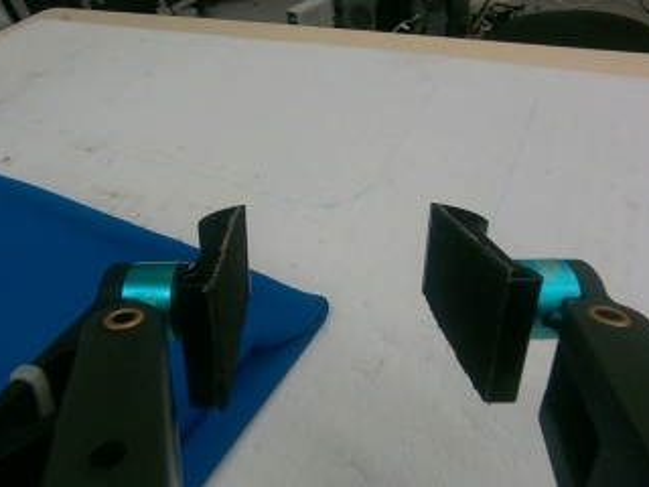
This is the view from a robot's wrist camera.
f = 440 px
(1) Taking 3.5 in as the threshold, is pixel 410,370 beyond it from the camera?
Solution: yes
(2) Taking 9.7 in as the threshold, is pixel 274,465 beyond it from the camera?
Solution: no
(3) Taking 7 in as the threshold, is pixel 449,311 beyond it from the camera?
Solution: no
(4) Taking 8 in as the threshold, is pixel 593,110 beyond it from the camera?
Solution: yes
